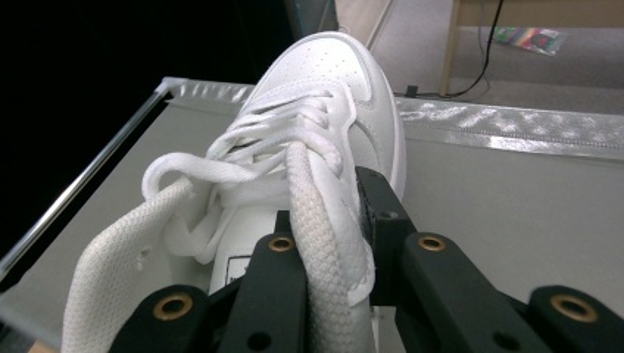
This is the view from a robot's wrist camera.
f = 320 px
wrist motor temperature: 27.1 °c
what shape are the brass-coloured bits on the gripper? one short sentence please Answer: they're small round rings.
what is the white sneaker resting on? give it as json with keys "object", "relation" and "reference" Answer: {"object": "white sneaker", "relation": "on", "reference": "grey surface"}
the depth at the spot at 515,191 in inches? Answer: 8.2 inches
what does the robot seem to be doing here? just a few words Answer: gripping a shoe
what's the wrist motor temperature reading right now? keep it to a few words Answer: 27.1 °c
